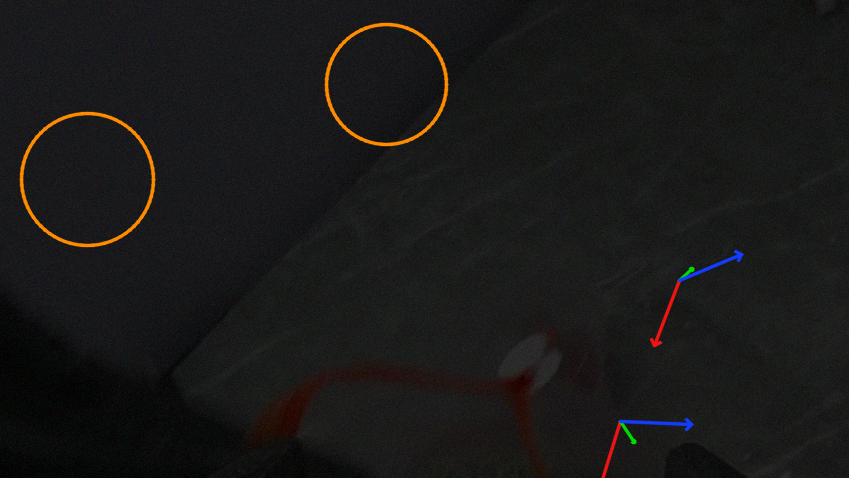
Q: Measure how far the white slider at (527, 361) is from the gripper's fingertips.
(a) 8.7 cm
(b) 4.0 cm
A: a
